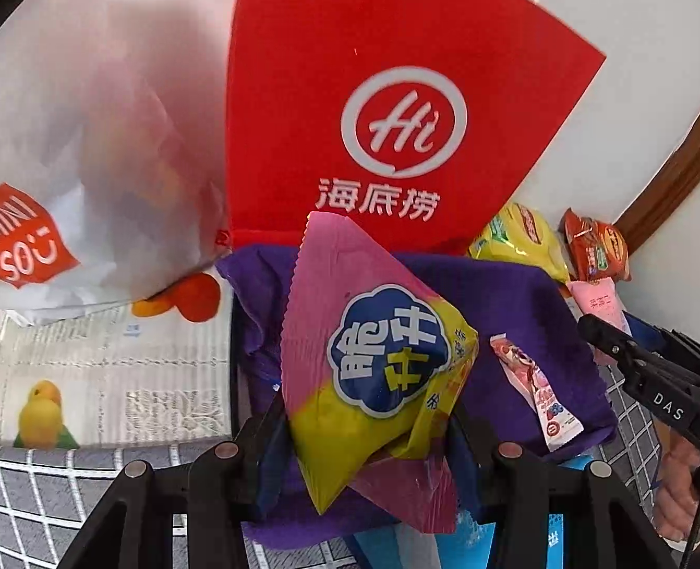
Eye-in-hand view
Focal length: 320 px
* **nearer the camera, the spot at (101, 239) or the spot at (213, 331):** The spot at (101, 239)
* **sensor-to-spot at (417, 56) distance:** 14.5 centimeters
* **the spot at (467, 388) to the spot at (206, 298) dist:** 23.2 centimeters
* **distance from camera to the spot at (477, 561):** 11.4 centimeters
* **the spot at (276, 254) depth from viewpoint:** 25.3 centimeters
